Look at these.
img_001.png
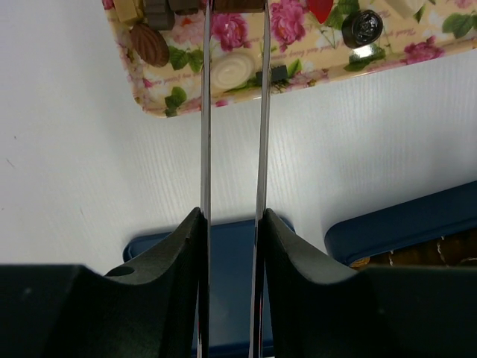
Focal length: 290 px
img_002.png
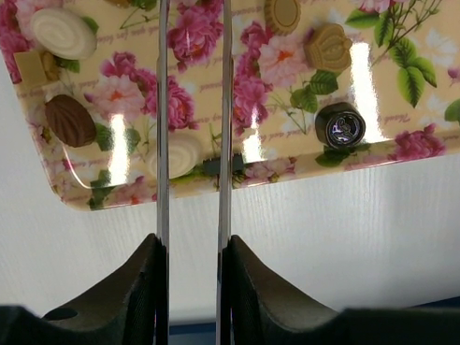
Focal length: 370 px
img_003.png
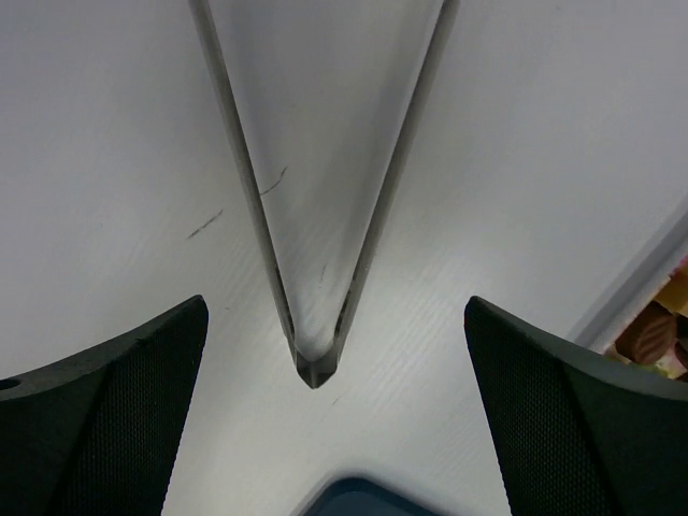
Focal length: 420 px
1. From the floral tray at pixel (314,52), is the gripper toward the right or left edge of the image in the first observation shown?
left
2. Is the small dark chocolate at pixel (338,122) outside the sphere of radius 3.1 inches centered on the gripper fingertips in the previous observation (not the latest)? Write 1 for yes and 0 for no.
1
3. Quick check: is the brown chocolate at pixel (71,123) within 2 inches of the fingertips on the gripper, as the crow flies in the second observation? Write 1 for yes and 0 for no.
0
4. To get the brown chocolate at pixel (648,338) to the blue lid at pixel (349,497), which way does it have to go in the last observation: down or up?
down
